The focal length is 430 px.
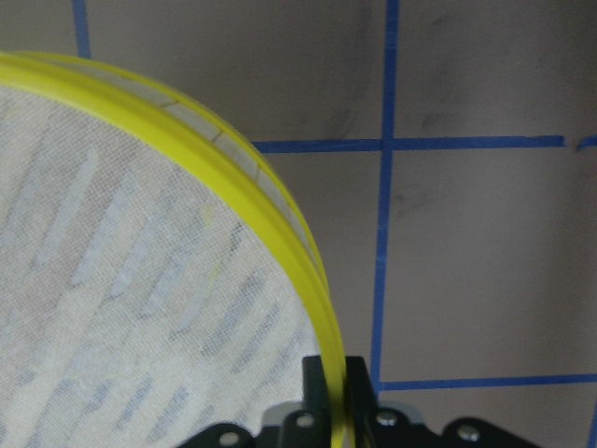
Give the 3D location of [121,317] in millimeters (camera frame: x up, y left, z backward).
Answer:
(-36, 67, -159)

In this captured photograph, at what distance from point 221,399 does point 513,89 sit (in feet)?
1.08

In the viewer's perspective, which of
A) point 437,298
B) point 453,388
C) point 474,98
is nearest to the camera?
point 474,98

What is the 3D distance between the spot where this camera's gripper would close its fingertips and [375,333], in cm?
26.3

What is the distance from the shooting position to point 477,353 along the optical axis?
16.58 inches

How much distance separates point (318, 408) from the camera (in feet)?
0.40

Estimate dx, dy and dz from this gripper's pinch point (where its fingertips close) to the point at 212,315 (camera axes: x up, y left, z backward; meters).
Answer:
(0.025, 0.045, 0.000)

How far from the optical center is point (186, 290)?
15.6 centimetres

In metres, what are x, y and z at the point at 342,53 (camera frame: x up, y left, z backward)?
(0.134, -0.031, -0.344)

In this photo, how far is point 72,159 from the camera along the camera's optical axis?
0.451ft

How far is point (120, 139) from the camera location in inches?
5.31

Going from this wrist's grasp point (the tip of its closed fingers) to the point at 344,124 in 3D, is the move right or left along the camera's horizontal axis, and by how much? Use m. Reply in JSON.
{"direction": "right", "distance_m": 0.023}

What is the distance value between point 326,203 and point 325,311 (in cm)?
25.2

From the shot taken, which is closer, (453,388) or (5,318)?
(5,318)

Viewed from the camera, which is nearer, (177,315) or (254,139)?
(177,315)

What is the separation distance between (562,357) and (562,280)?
0.274 ft

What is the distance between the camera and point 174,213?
0.14 meters

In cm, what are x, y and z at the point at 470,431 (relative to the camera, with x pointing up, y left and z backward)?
(-5.1, -4.0, -10.4)

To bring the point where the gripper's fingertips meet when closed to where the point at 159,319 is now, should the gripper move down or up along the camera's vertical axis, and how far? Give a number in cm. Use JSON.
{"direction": "up", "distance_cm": 2.4}

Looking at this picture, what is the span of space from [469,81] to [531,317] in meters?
0.23

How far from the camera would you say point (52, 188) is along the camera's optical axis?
141 millimetres

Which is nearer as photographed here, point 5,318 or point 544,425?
point 5,318

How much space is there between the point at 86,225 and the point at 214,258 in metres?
0.04

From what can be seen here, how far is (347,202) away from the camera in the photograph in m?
0.38

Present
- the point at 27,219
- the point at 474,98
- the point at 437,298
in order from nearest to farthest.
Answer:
the point at 27,219 < the point at 474,98 < the point at 437,298

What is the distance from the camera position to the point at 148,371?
0.17m

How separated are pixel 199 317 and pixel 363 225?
0.24 metres
